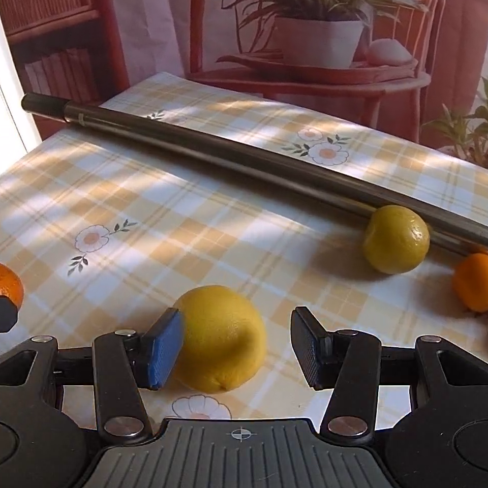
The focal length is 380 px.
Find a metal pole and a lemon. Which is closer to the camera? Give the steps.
Metal pole: at (305, 171), depth ≈ 30.3 cm
Lemon: at (221, 338), depth ≈ 17.9 cm
Depths: 17.9 < 30.3
Closer: lemon
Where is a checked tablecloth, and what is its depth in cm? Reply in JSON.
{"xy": [163, 226], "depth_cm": 30.6}
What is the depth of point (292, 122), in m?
0.42
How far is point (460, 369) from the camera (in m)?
0.07
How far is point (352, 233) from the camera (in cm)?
28.6
